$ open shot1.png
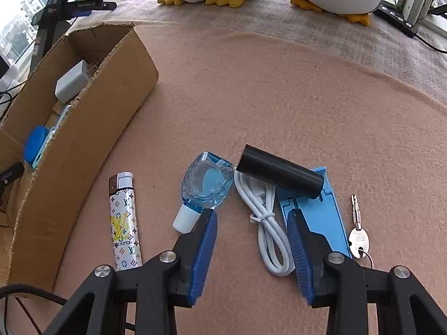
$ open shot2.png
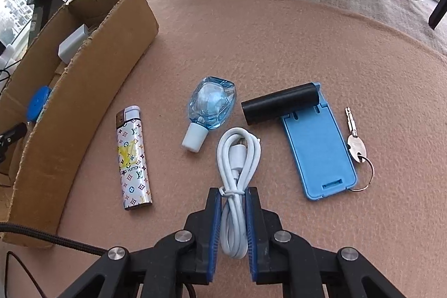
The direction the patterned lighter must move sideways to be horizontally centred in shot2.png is right.
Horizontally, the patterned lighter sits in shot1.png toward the left.
